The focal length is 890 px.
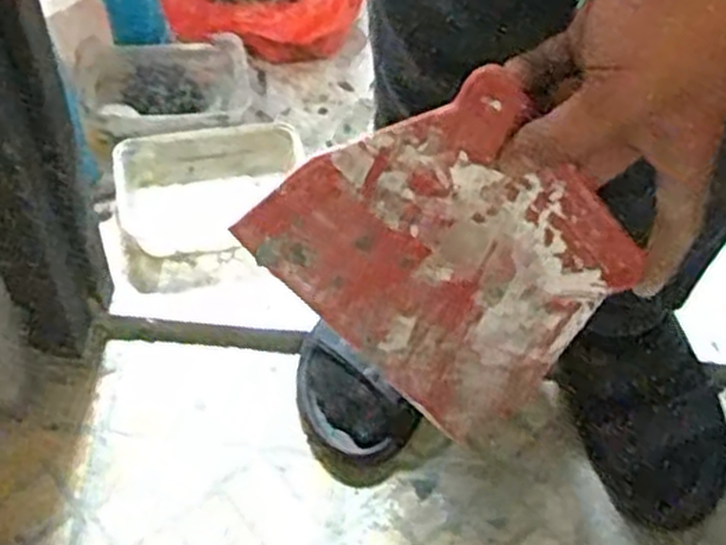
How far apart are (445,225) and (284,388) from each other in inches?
16.30

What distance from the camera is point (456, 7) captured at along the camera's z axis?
1.702 ft

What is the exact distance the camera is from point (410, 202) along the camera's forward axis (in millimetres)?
385

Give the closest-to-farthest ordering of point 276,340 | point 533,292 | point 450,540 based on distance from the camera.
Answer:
point 533,292
point 450,540
point 276,340

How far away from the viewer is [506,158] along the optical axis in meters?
0.375

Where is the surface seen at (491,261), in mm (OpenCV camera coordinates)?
(59, -5, 409)

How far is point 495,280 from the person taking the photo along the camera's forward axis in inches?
16.37

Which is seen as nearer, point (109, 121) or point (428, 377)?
point (428, 377)

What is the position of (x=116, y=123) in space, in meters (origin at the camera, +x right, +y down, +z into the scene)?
(-0.241, -0.146, 0.869)

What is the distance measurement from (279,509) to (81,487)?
0.161 metres

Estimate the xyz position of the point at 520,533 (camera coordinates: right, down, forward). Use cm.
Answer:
(12.6, 20.9, 71.1)

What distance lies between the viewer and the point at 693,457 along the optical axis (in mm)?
755

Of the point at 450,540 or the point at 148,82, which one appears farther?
the point at 148,82

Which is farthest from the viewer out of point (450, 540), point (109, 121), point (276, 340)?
point (109, 121)

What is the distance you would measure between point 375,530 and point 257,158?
373 mm

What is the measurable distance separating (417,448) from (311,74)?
0.437m

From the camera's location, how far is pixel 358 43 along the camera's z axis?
1.008 m

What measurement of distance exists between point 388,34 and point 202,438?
1.243ft

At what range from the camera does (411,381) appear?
43.4cm

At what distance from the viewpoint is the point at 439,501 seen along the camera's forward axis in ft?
2.378

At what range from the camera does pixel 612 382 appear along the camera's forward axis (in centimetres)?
78.4

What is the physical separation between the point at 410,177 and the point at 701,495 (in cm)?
50.5

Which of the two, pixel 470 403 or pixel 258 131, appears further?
pixel 258 131
